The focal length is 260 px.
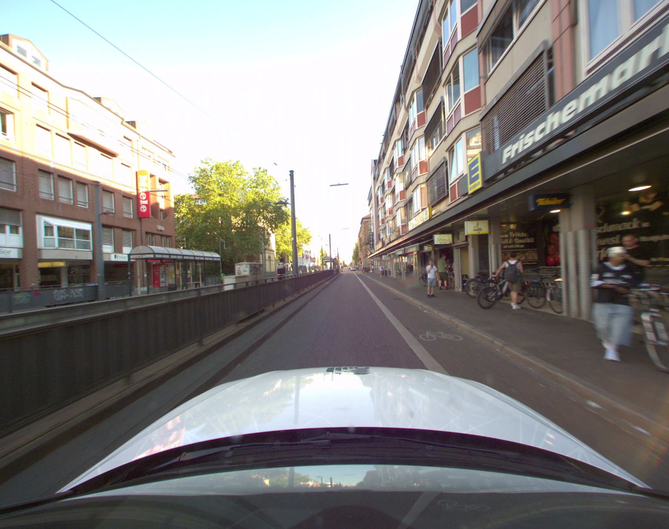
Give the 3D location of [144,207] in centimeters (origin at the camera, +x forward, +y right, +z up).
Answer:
(2903, -2014, 601)

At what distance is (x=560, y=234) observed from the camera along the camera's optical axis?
20.5 ft

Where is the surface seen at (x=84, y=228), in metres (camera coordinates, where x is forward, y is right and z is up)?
(22.93, -20.80, 2.93)

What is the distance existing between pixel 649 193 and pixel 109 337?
1188 cm

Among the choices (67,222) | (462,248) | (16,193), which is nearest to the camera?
(462,248)

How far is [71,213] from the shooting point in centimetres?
2229

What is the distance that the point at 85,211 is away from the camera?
925 inches

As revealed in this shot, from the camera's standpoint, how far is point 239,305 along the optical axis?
5.96 m

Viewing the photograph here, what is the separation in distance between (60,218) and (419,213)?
2731 centimetres

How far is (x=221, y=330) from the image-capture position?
529cm

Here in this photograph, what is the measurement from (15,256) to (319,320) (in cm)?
2382

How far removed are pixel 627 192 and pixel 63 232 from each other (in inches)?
1446

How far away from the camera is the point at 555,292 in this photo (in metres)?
6.67

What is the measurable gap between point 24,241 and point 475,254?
2866cm

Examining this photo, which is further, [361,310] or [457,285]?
[457,285]

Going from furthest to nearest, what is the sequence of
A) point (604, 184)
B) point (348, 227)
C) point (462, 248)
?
point (348, 227), point (462, 248), point (604, 184)

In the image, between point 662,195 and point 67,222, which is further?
point 67,222

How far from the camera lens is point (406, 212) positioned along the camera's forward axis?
2176cm

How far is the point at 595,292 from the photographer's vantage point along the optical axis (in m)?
3.95

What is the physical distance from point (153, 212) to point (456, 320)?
36.0m

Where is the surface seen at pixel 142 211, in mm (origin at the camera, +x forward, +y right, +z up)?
(28956, -20346, 5588)

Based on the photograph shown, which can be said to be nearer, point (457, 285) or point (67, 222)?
point (457, 285)

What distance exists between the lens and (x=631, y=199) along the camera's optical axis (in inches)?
286
